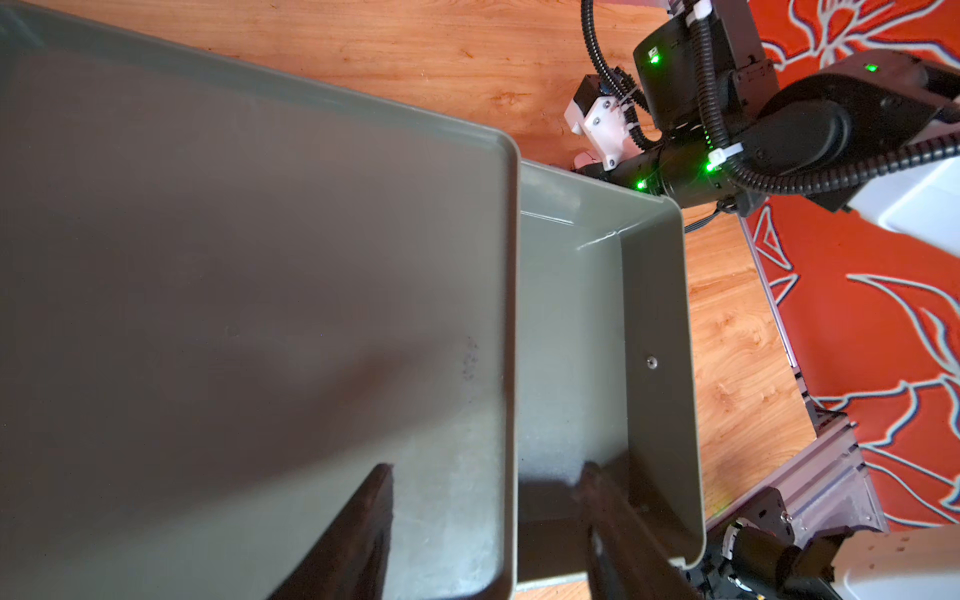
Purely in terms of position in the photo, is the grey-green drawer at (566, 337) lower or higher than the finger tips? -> Higher.
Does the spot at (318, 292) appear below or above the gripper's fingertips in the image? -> Above.
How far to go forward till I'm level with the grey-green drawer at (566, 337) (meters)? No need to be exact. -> Approximately 0.13 metres.
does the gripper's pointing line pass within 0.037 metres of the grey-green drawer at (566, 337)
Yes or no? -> No.
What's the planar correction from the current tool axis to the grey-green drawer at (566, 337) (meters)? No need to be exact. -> 0.06 metres to the right, 0.04 metres down.
